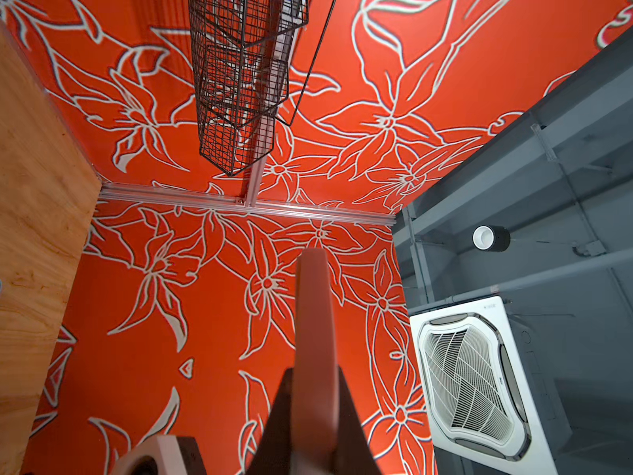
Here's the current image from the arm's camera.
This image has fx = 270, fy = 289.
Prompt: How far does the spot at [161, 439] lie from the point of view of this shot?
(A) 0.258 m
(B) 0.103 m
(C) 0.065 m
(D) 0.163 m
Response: D

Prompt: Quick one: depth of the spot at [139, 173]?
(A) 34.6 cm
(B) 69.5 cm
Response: B

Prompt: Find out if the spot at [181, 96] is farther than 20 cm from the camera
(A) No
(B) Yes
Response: B

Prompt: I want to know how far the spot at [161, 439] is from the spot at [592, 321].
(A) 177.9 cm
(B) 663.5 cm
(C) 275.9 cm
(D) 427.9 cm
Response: C

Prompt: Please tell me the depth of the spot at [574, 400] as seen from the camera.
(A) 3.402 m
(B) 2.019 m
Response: B

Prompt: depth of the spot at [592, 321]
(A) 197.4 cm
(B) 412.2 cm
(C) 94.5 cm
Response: A

